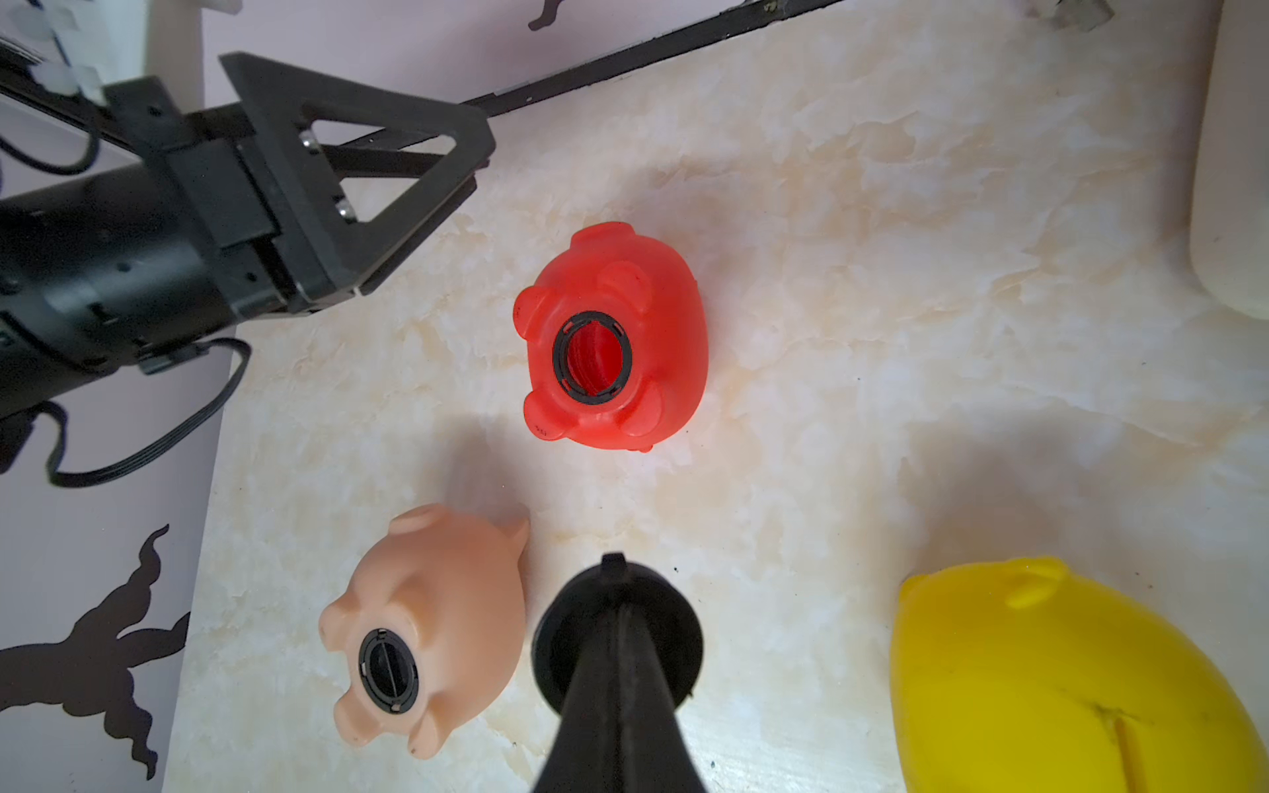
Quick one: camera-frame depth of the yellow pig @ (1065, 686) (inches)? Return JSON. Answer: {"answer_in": 5.4}
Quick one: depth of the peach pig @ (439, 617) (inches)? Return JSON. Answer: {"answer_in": 9.4}
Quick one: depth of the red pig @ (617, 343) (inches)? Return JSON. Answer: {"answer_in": 8.9}
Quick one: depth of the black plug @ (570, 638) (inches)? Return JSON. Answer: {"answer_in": 3.6}
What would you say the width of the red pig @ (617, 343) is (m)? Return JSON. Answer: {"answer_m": 0.096}
